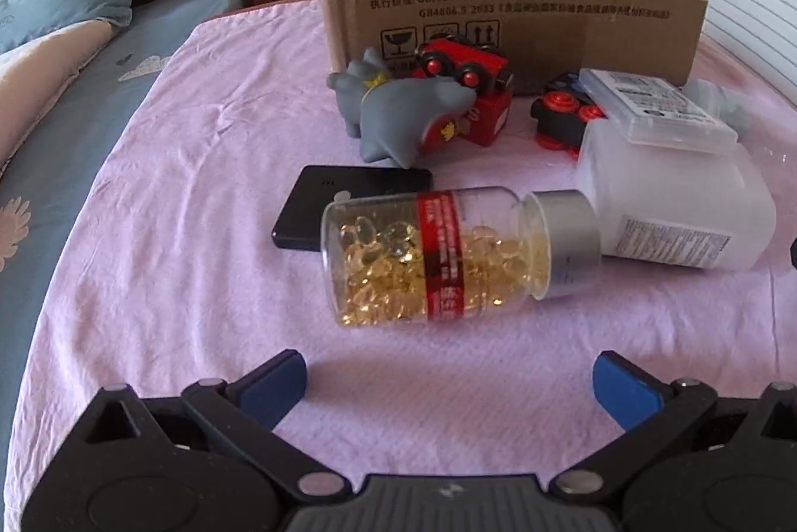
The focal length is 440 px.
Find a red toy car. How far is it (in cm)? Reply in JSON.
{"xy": [466, 72], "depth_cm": 20.8}
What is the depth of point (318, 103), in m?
0.268
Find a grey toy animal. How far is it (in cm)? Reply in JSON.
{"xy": [397, 113], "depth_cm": 19.5}
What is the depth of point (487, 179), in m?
0.220
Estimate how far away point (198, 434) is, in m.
0.081
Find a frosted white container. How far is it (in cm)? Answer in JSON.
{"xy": [685, 208], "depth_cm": 15.7}
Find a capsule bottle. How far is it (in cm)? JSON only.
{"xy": [456, 255], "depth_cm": 13.5}
